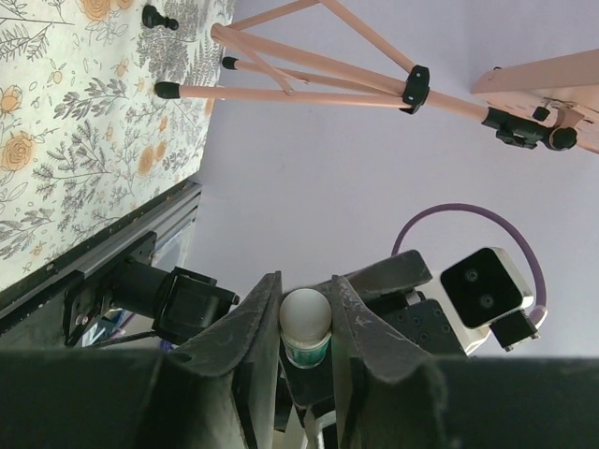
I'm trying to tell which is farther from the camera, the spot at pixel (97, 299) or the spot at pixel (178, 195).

the spot at pixel (178, 195)

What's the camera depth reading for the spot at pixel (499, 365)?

3.3 cm

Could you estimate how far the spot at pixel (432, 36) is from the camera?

67.0 cm

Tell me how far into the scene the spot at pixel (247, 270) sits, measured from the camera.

86.2 cm

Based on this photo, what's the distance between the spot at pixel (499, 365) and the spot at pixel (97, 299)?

51.3 cm

